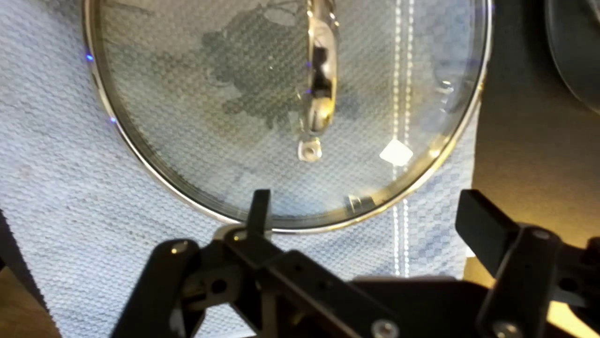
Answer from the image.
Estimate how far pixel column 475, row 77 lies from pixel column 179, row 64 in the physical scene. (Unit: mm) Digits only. 202
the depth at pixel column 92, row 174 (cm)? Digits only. 23.3
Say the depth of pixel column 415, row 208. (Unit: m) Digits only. 0.281
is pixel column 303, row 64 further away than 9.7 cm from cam Yes.
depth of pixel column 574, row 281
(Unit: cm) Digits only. 11.2
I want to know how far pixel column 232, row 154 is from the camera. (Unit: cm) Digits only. 24.2
